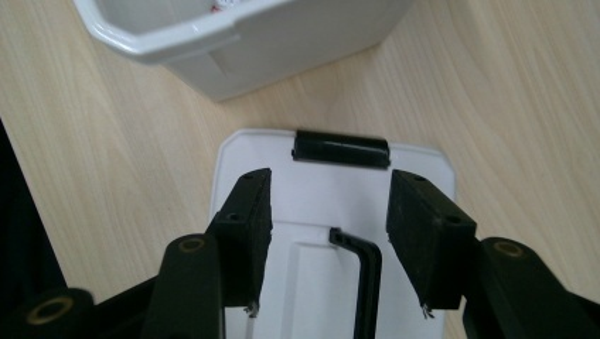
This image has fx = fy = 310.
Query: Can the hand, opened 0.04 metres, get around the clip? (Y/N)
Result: Y
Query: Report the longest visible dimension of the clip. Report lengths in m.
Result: 0.068 metres
